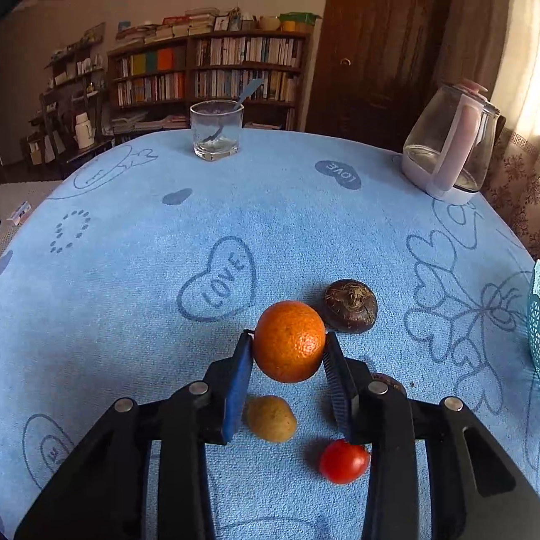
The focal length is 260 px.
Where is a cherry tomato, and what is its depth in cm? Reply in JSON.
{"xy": [344, 462], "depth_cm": 10.2}
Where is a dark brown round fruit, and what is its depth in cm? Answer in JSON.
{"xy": [351, 304], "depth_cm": 16.8}
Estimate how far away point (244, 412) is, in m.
0.13
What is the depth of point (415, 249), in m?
0.24
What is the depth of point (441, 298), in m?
0.21
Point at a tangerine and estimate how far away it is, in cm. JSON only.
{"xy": [289, 336], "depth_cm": 10.5}
